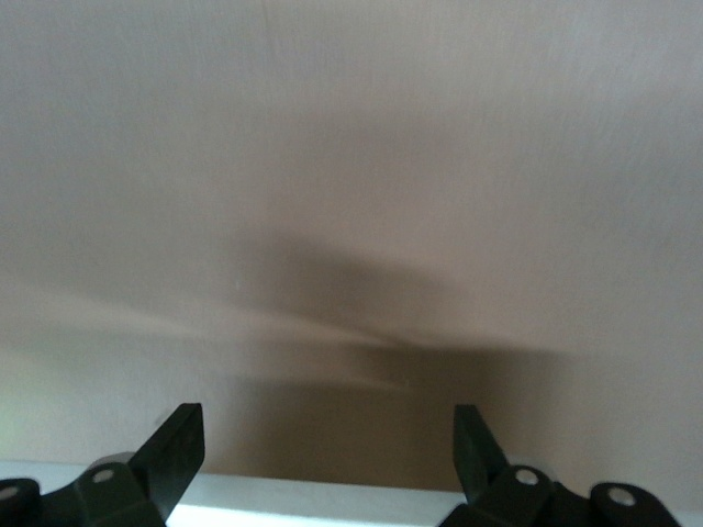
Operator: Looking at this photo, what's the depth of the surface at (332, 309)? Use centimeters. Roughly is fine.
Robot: About 20 cm.
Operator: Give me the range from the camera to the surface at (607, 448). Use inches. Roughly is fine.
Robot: About 8 in.
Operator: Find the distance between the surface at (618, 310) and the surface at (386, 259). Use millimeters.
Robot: About 100 mm.
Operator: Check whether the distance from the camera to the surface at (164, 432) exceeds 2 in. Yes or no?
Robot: Yes.
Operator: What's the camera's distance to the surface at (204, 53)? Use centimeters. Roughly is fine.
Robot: About 16 cm.
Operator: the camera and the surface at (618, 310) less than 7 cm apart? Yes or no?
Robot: No.
